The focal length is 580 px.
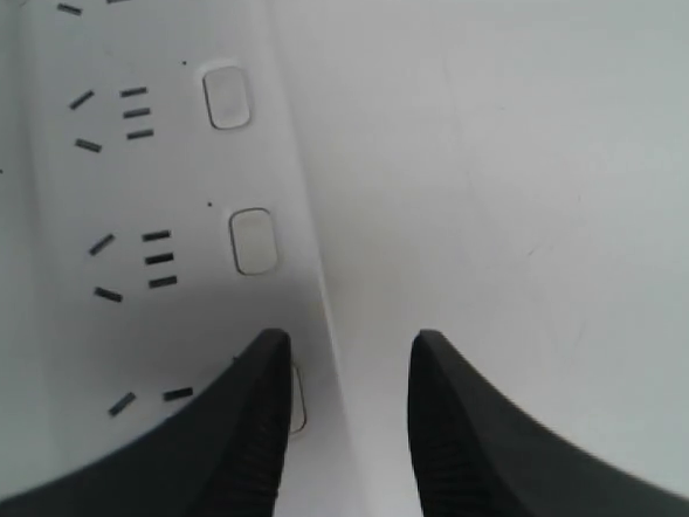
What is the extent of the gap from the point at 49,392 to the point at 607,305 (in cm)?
17.0

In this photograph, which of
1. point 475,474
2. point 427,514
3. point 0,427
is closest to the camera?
point 475,474

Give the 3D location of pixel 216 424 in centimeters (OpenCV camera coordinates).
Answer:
(-1.7, 2.2, 7.9)

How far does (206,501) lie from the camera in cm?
5.8

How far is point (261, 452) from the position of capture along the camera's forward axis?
0.087 m

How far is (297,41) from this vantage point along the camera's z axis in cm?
18.9

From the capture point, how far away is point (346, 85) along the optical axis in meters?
0.187

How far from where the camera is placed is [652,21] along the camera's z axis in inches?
7.47

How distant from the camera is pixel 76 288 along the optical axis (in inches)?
6.03

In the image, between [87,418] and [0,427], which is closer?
[87,418]

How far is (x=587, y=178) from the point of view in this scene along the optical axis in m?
0.183

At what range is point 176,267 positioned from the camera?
0.154 metres

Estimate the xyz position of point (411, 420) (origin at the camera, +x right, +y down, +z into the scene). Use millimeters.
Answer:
(13, 32, 116)

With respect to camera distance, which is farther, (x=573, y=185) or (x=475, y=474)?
(x=573, y=185)

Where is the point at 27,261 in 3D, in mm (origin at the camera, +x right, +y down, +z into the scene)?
(-98, 1, 180)

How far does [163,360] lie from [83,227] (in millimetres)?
42

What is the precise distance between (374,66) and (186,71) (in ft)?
0.202

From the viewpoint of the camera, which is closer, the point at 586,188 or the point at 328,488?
the point at 328,488

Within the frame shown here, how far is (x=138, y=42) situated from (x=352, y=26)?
0.069 m

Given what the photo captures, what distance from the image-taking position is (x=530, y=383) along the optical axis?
17.5 centimetres

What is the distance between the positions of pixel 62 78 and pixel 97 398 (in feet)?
0.287

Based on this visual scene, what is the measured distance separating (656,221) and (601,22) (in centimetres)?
6.8

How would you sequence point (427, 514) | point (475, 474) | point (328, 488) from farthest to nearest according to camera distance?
1. point (328, 488)
2. point (427, 514)
3. point (475, 474)
